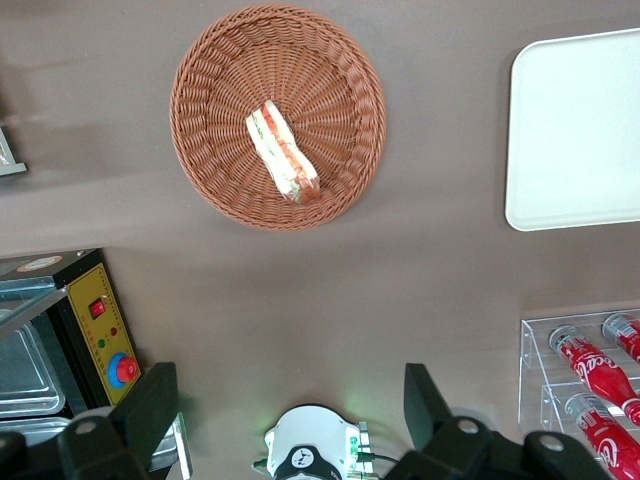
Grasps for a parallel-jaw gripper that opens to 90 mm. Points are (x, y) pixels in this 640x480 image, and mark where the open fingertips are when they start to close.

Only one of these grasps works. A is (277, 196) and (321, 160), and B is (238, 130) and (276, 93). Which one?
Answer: A

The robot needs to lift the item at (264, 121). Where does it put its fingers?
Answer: [[273, 184], [312, 156]]

